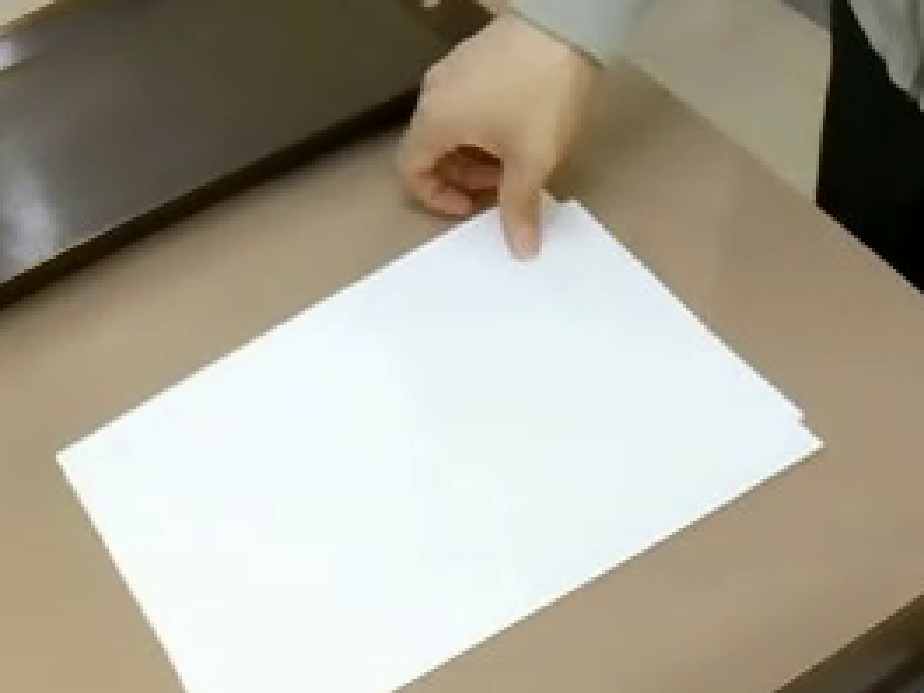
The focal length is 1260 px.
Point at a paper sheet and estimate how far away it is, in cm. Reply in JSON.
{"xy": [463, 439], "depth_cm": 57.9}
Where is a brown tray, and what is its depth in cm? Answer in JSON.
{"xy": [229, 57], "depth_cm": 78.9}
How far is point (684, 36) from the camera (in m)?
2.210
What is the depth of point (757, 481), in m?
0.543
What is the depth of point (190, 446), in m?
0.601
